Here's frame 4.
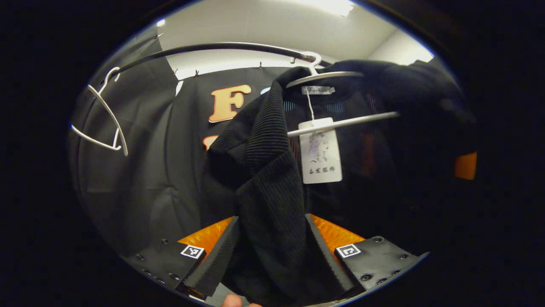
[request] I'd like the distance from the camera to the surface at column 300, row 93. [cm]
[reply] The depth is 18 cm.
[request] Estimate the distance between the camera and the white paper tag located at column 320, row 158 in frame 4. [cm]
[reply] I'd estimate 15 cm.
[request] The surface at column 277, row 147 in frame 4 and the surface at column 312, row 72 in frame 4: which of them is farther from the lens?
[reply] The more distant is the surface at column 312, row 72 in frame 4.
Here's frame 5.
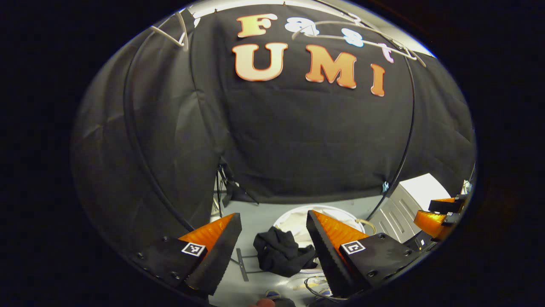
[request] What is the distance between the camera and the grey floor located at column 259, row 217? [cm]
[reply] Its depth is about 97 cm.
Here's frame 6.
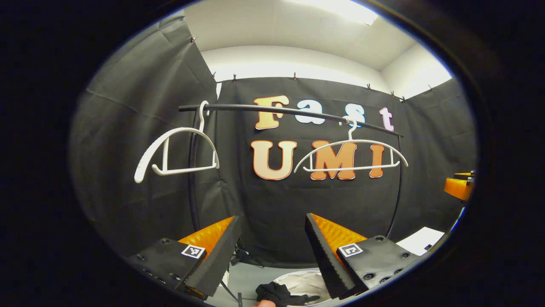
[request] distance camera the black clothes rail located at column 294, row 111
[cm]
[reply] I'd estimate 36 cm.
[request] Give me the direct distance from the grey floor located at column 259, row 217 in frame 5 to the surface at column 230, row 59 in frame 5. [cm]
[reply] Roughly 128 cm in a straight line.
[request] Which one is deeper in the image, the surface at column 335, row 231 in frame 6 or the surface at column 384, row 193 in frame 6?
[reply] The surface at column 384, row 193 in frame 6 sits farther back.
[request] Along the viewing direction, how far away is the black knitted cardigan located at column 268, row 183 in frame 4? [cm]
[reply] The depth is 12 cm.
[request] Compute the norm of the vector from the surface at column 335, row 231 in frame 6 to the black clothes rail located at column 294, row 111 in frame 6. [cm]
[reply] Just about 34 cm.
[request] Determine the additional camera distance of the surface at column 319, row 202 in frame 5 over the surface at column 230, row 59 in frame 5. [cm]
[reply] The gap is 54 cm.
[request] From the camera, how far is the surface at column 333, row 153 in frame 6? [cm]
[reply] About 91 cm from the camera.
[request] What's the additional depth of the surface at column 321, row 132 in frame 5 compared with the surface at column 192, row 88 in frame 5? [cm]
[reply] 21 cm more distance.
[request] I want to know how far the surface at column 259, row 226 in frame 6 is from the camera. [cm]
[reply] Estimated at 96 cm.
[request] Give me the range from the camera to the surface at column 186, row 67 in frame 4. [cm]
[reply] That's 86 cm.
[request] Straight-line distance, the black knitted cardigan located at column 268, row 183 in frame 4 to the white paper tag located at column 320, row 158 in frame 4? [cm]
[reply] Around 7 cm, point to point.
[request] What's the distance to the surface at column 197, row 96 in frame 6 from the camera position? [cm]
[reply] Approximately 73 cm.
